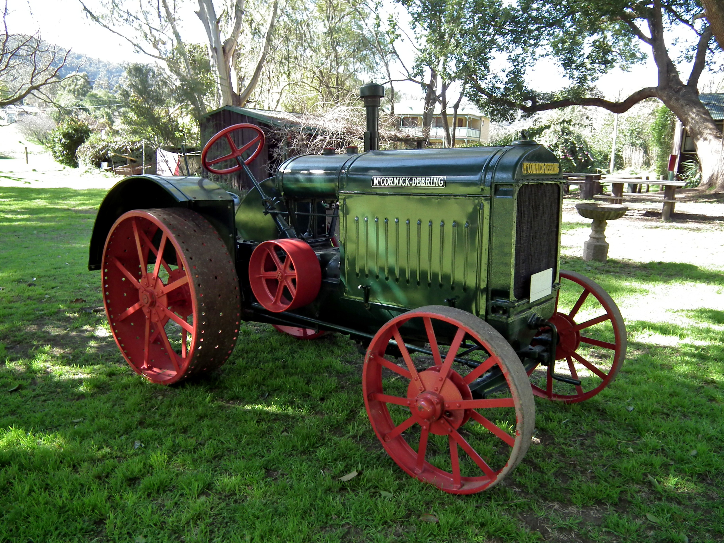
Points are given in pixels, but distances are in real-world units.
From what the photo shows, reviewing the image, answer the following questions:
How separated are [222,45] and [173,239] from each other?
1663cm

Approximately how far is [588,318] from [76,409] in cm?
390

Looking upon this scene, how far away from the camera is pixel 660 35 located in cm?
1359

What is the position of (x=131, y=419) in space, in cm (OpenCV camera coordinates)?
(-124, 80, 286)

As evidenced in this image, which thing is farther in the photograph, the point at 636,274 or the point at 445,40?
the point at 445,40

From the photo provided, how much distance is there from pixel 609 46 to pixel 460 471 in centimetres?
1511

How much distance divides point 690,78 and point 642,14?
225 cm

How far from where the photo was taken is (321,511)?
7.16 ft

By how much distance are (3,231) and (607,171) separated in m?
23.7

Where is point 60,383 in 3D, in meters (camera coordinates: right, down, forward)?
(-1.89, 0.70, 3.33)

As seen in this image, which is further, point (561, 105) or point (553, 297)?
point (561, 105)

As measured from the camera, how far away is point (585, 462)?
8.46ft

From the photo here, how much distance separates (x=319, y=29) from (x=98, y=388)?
2336 centimetres

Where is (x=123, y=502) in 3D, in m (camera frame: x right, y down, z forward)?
(-0.99, 0.96, 2.20)

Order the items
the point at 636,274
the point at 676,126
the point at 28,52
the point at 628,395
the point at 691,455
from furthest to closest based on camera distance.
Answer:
the point at 676,126, the point at 28,52, the point at 636,274, the point at 628,395, the point at 691,455

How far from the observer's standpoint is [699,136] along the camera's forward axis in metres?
13.6

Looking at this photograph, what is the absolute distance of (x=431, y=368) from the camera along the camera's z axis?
2365 mm

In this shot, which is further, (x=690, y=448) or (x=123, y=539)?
(x=690, y=448)

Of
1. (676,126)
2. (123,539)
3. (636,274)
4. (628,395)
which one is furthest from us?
(676,126)

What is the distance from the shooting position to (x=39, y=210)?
1175 cm

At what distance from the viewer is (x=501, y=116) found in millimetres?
15484

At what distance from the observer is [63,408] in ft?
9.77

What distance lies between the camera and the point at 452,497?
226 cm
